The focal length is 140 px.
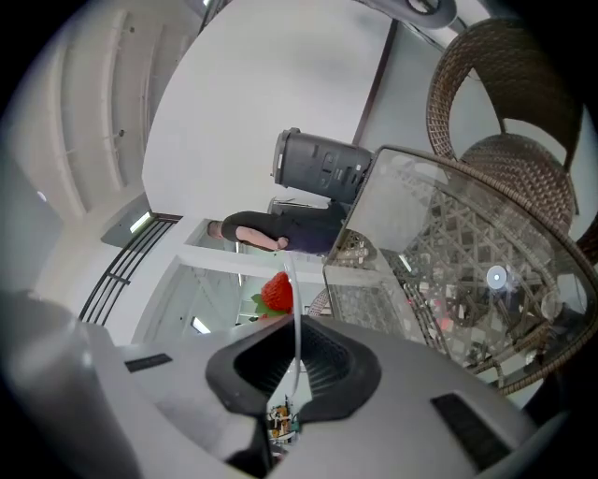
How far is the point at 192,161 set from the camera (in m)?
1.565

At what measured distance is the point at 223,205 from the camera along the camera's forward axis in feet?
6.739

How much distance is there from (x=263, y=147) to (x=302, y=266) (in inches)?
65.28

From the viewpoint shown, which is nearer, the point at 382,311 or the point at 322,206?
the point at 382,311

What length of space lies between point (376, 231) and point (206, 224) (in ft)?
9.187

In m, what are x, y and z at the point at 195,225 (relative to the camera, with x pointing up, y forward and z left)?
(0.288, 2.049, 1.732)

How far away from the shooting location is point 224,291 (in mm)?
4071

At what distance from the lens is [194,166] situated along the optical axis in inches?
63.77

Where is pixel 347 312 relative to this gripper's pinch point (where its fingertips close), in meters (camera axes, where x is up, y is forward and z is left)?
(-0.189, 0.351, -0.175)

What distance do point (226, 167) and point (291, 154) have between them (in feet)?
3.713

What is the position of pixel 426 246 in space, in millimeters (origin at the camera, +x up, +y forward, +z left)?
(-7, 225, -251)

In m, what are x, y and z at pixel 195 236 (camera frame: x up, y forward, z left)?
(0.115, 2.034, 1.713)

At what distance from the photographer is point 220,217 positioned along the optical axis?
86.51 inches

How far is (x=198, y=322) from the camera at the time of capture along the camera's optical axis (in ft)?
6.898

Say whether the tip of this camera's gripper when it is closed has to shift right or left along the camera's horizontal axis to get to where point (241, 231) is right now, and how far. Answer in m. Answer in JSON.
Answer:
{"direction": "left", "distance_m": 0.433}

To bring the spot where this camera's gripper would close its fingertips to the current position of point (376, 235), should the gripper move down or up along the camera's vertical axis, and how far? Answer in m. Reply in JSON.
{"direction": "up", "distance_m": 0.076}

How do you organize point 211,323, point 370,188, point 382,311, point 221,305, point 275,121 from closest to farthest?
1. point 382,311
2. point 370,188
3. point 275,121
4. point 211,323
5. point 221,305

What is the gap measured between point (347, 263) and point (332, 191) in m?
1.024

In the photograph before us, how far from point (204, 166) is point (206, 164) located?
64 millimetres

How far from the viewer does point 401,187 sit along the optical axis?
0.306 meters

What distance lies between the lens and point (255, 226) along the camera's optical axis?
1072 millimetres

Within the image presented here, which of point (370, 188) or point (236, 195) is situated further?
point (236, 195)

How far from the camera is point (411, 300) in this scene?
0.779 feet

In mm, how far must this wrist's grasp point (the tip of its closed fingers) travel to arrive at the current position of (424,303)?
271

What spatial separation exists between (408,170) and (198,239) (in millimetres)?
2727

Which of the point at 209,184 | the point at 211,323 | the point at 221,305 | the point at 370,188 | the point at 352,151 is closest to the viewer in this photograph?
the point at 370,188

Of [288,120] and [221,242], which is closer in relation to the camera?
[288,120]
